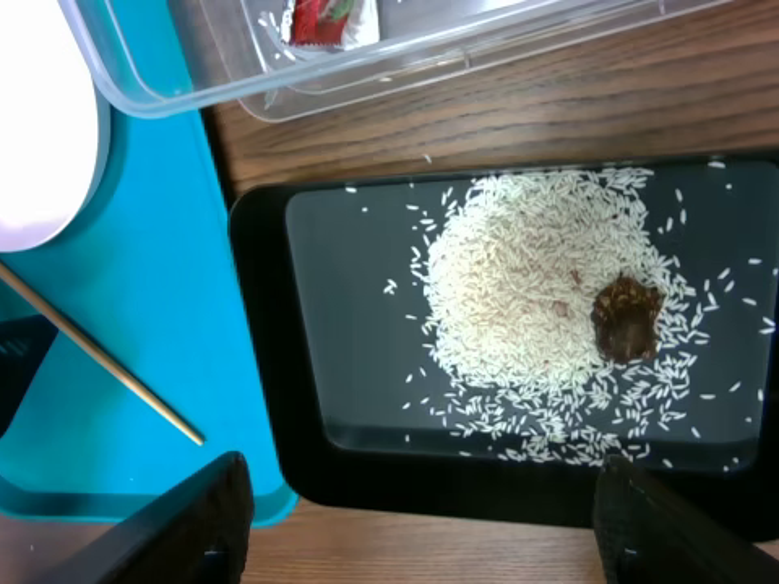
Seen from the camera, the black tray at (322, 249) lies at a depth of twelve inches.
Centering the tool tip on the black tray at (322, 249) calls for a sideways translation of two inches to the left.
